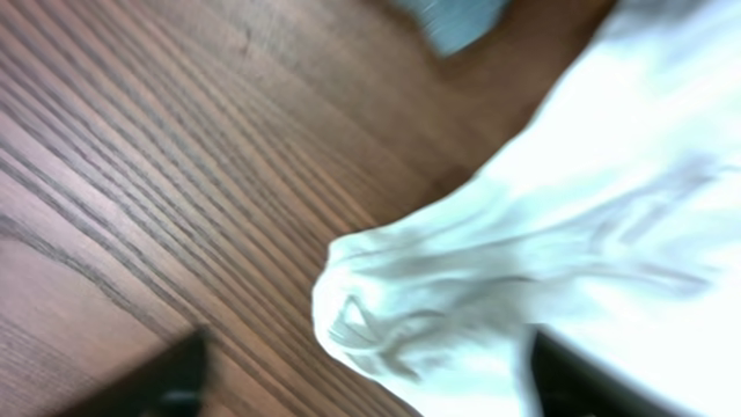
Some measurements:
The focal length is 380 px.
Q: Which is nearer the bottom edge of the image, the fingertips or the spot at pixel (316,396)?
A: The spot at pixel (316,396).
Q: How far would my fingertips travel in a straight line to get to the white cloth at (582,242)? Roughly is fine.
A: 5 in.
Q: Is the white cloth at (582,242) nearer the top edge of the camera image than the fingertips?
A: Yes.
